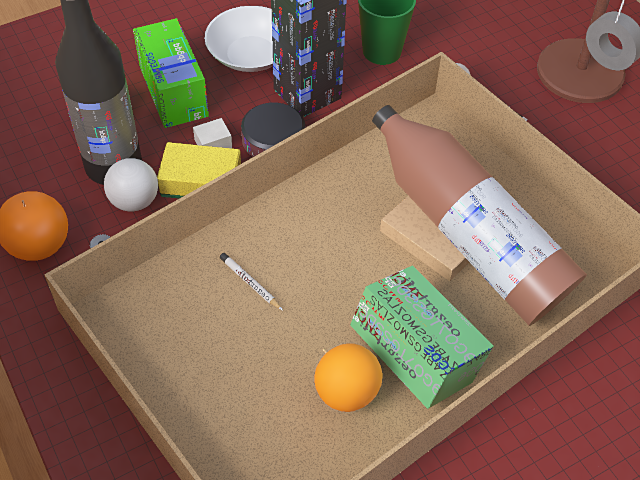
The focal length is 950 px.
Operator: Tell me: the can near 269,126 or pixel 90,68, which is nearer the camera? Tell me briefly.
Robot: That's pixel 90,68.
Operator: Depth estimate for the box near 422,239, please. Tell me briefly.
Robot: 45.7 inches.
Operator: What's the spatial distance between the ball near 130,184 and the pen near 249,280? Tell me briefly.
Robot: Straight line: 7.4 inches.
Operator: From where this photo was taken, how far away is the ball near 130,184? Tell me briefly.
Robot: The depth is 45.8 inches.
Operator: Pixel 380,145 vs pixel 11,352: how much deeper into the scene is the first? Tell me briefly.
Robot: Roughly 7.6 inches.
